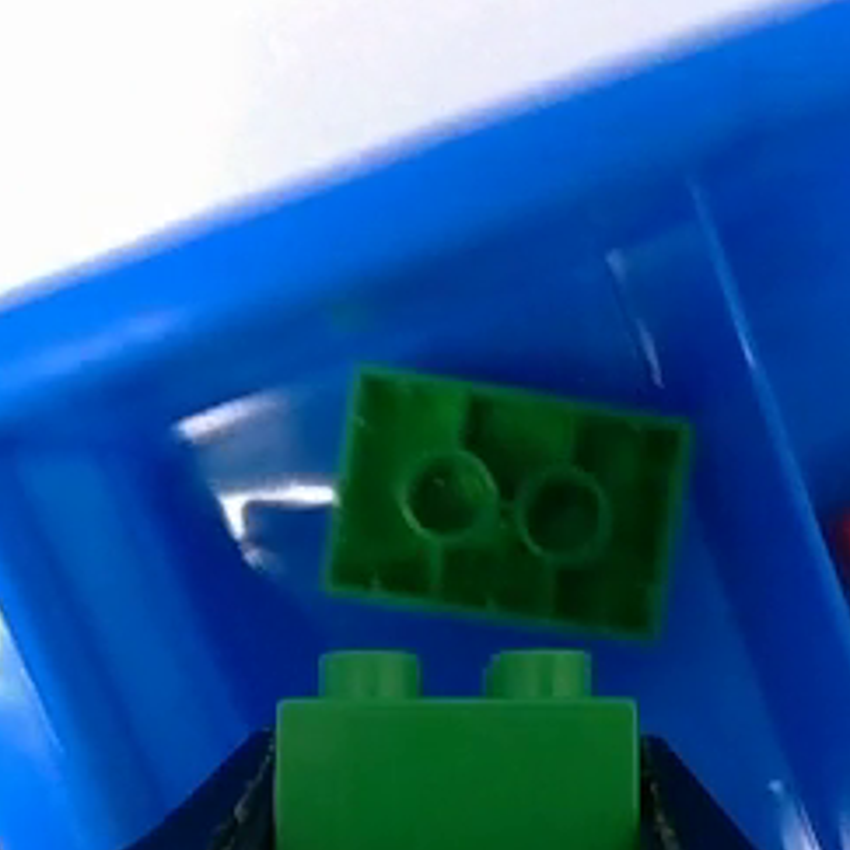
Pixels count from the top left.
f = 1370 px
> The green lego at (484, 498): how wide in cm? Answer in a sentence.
The green lego at (484, 498) has a width of 3.1cm.
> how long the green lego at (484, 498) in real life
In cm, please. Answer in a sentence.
From one end to the other, the green lego at (484, 498) is roughly 4.7cm.
